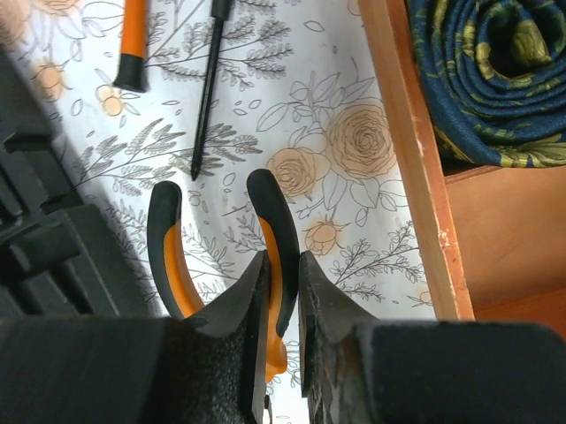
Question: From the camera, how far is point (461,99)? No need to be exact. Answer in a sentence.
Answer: From the lens, point (461,99) is about 13 cm away.

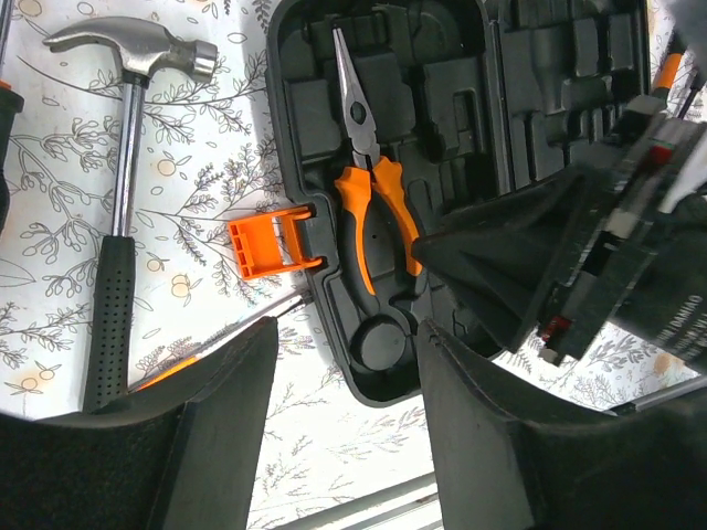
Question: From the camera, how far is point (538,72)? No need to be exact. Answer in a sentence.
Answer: From the lens, point (538,72) is about 31 cm away.

